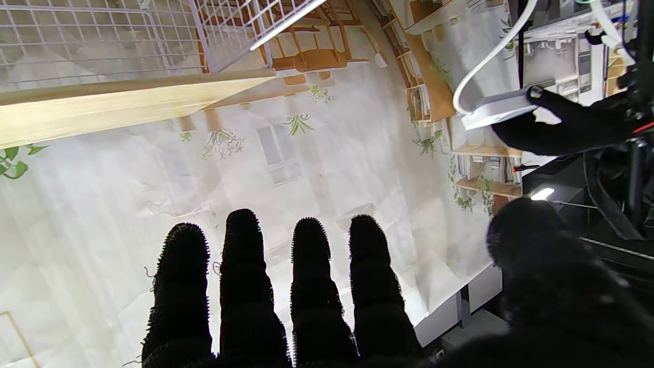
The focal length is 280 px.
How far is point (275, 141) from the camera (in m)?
0.709
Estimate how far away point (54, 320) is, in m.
0.511
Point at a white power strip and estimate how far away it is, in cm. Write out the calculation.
Position in the image: (498, 108)
Edge pixels: (494, 95), (501, 121)
Span in the image = sqrt((501 - 494)**2 + (121 - 95)**2) = 27 px
Physical span ~ 4.0 cm
Depth = focal length * physical span / span in the image = 280 * 4.0 / 27 = 41.5 cm
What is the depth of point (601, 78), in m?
2.813
